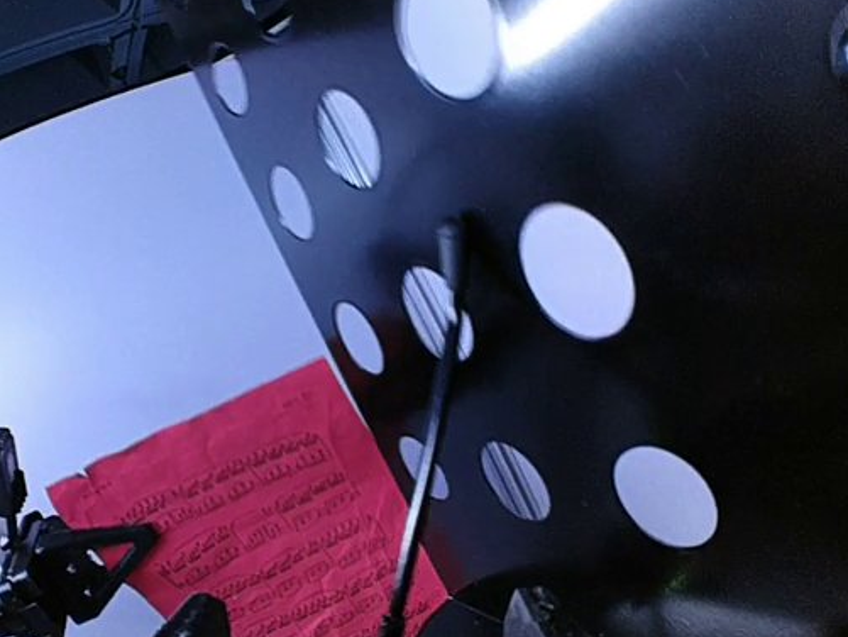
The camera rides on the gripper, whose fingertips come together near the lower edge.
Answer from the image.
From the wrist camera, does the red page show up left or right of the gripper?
Left.
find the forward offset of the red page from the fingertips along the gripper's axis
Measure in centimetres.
Approx. 21 centimetres.
